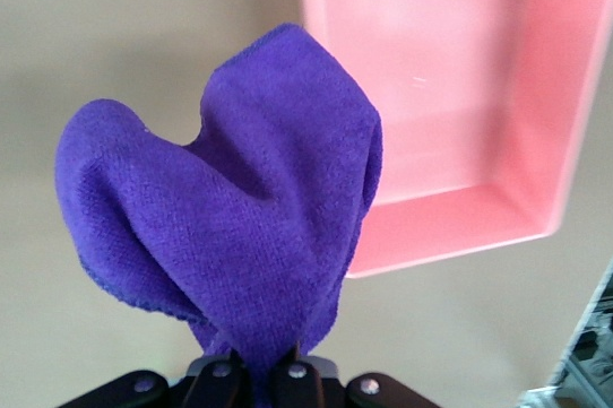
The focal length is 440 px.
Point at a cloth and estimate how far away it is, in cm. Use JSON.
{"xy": [226, 233], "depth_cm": 12.9}
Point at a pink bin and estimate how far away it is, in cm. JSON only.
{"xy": [468, 16], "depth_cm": 43.4}
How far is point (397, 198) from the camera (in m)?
0.540
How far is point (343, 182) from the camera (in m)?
0.154
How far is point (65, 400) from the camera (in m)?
0.639
